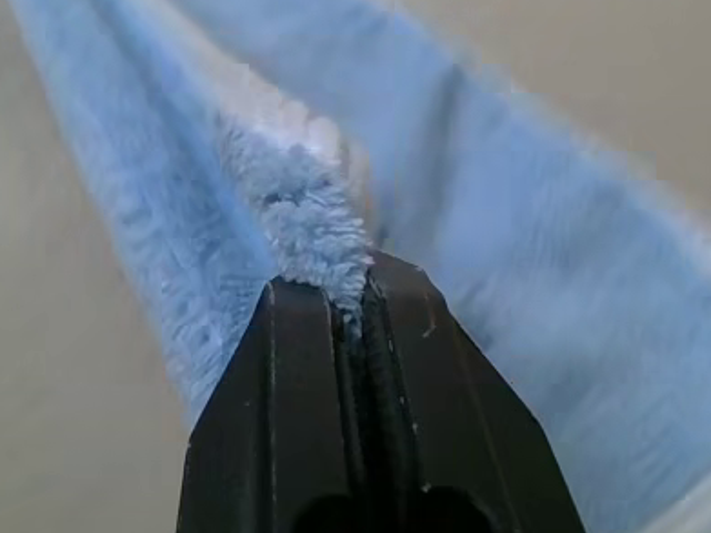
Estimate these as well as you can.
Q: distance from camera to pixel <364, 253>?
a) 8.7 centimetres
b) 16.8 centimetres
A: a) 8.7 centimetres
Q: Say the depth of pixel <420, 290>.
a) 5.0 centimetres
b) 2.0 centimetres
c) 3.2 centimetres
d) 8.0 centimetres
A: d) 8.0 centimetres
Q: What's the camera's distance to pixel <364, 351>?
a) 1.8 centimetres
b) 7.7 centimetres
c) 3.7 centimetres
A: b) 7.7 centimetres
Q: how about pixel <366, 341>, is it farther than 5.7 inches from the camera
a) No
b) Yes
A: a) No
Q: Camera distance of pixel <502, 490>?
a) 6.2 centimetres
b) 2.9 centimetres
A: a) 6.2 centimetres
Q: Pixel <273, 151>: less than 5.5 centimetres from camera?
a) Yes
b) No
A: b) No
